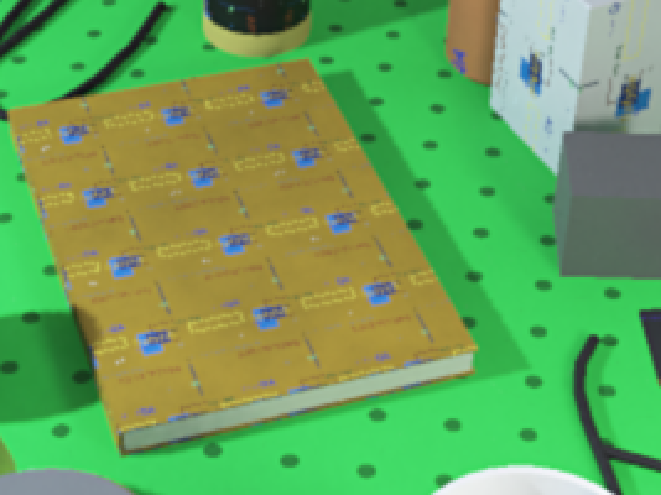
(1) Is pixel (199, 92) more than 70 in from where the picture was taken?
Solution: No
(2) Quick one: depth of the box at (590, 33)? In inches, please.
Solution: Around 33.6 in
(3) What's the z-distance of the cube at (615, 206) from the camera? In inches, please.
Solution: Around 32.7 in
